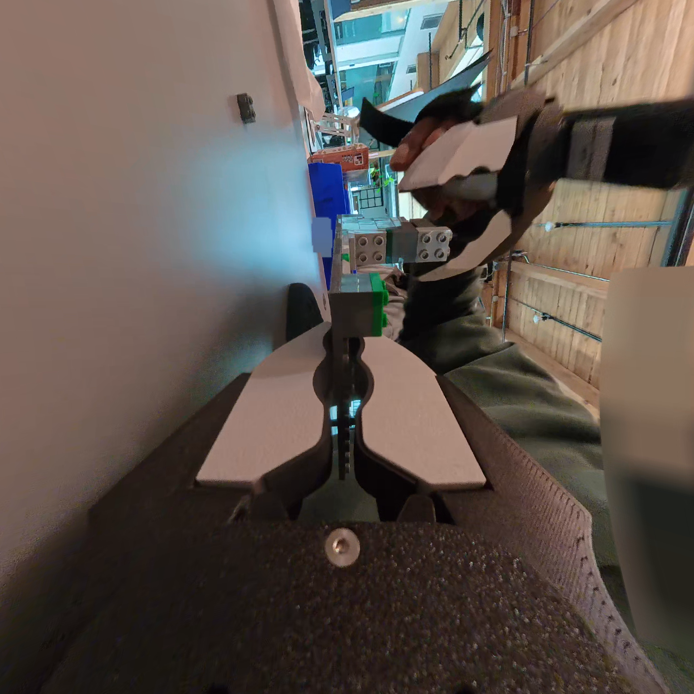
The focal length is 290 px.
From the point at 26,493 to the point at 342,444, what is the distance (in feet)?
0.294

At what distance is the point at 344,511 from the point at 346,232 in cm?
17.3

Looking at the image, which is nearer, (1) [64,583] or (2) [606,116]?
(1) [64,583]

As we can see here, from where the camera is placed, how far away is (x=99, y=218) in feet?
0.298

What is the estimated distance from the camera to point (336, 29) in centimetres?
479.7

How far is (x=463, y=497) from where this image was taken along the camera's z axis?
0.061 metres

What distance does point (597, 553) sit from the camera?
0.190 metres

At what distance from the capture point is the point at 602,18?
109.91 inches

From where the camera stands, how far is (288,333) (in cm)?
28.5

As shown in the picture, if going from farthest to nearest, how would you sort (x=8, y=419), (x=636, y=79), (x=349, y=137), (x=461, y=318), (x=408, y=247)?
(x=636, y=79)
(x=349, y=137)
(x=461, y=318)
(x=408, y=247)
(x=8, y=419)

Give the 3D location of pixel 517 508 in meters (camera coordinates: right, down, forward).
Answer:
(0.035, 0.033, 0.059)

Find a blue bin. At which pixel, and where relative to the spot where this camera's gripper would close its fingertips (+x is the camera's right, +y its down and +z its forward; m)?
(326, 188), offset (-0.043, -0.344, 0.503)

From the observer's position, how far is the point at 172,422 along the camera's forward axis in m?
0.114

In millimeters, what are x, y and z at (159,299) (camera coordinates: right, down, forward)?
(-73, -19, 114)

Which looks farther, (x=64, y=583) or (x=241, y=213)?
(x=241, y=213)

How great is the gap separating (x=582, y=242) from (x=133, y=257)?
458.9 centimetres

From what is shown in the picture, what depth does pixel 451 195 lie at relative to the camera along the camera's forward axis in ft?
0.765

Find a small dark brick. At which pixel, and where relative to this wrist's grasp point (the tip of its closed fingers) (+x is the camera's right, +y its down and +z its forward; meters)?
[246, 108], offset (-0.075, -0.172, 0.078)

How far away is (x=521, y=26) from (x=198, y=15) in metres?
6.153

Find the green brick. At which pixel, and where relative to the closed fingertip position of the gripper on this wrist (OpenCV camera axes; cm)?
(377, 308), offset (1.1, -0.3, -5.2)
